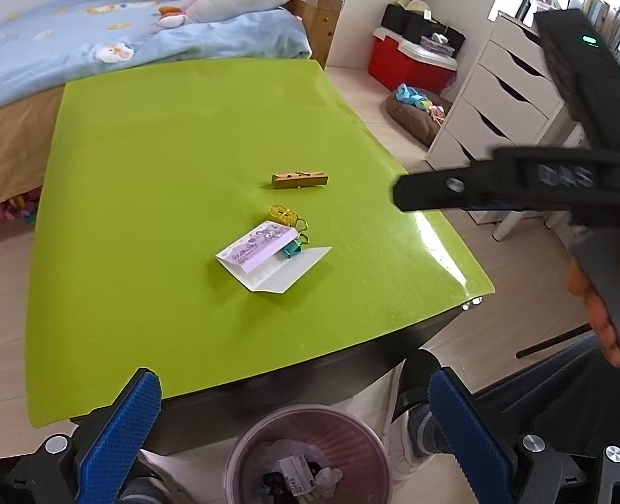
### Which is nearer to the camera, would you say: the point at x=308, y=197 or the point at x=64, y=389?
point at x=64, y=389

### Identify whichever of the point at x=417, y=498 and the point at x=332, y=420 lies farther from the camera.
point at x=417, y=498

### Which one is closer to the lens, the point at x=326, y=274 or the point at x=440, y=94, in this image?
point at x=326, y=274

### Please verify whether the lens is less than 2000 mm from the point at x=344, y=34. Yes or no?
yes

